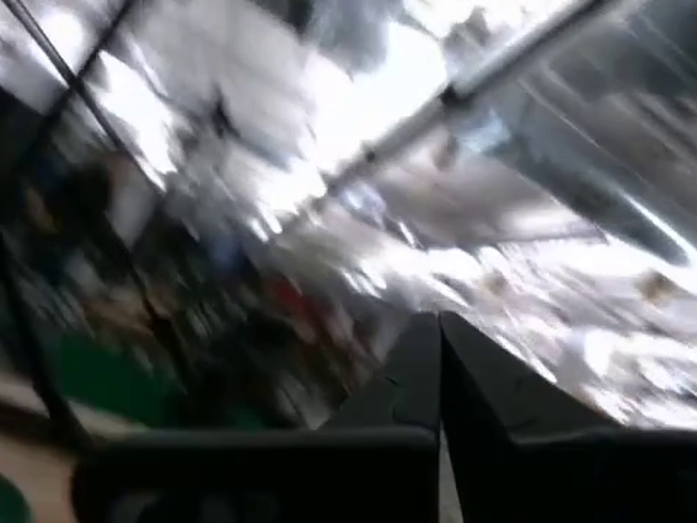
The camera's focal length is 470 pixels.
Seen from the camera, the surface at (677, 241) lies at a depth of two hundred eighty-six centimetres.
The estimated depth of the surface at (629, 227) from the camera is two hundred ninety-five centimetres.
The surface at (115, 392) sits one hundred seventy-six centimetres from the camera.
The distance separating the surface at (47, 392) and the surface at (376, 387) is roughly seventy-four centimetres.
